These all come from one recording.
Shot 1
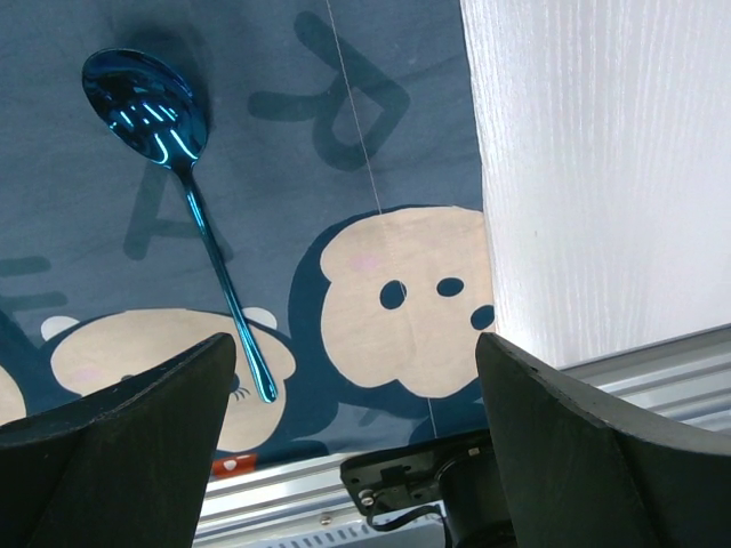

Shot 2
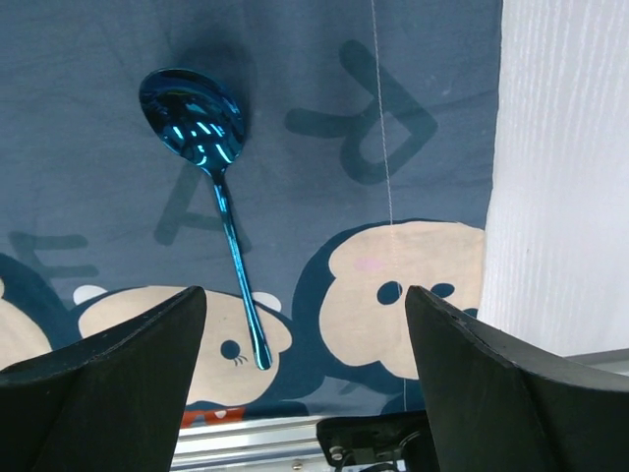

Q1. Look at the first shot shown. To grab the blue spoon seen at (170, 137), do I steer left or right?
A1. Left.

